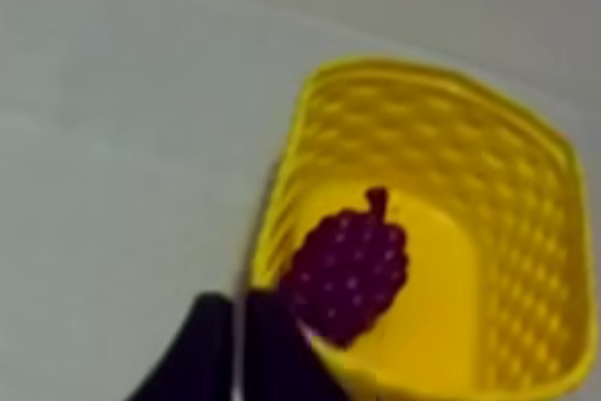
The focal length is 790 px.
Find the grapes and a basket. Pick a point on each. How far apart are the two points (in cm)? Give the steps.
Grapes: pixel (347, 270), depth ≈ 42.4 cm
Basket: pixel (427, 77), depth ≈ 47.0 cm
Difference in the image plane ≈ 12.1 cm
Depth difference = 47.0 − 42.4 = 4.6 cm
Distance = √(difference in the image plane² + depth difference²) = √(12.1² + 4.6²) = 12.9 cm
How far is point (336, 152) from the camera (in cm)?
50.2
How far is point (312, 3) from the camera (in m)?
0.635
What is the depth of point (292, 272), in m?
0.440
